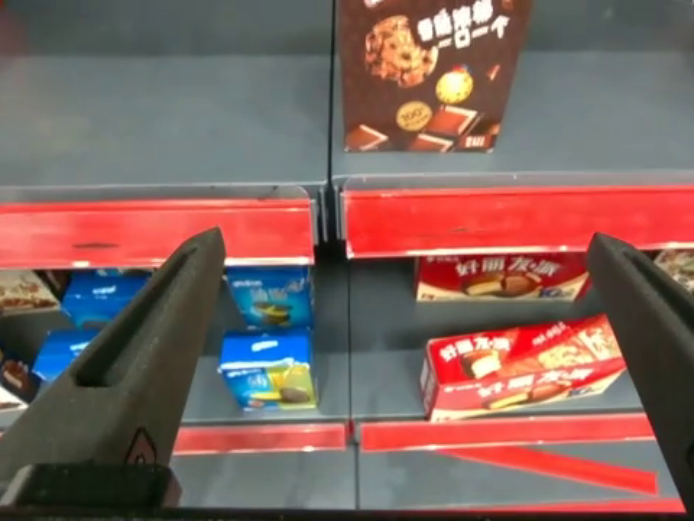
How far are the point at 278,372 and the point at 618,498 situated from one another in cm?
78.1

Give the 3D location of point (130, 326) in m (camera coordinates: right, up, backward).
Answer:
(-0.041, -0.012, -0.092)

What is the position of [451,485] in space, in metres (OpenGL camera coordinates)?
(0.193, -0.413, -0.855)

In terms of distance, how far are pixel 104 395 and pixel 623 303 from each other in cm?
10.6

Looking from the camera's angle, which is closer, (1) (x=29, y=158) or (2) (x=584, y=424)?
(1) (x=29, y=158)

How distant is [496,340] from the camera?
537 millimetres

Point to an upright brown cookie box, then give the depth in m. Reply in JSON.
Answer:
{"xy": [430, 73], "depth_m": 0.238}

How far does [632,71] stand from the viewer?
1.081ft

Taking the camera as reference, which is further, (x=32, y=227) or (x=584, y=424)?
(x=584, y=424)

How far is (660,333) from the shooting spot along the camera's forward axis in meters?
0.089

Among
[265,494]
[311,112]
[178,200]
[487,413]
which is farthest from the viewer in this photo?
[265,494]

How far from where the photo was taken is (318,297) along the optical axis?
70.6 centimetres

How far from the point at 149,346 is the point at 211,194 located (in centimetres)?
20.2

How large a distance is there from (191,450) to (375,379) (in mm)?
247

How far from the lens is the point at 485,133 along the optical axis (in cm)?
26.9

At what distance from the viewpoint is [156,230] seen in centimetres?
27.8

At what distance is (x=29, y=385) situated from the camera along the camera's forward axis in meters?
0.611

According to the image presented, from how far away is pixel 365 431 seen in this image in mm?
603
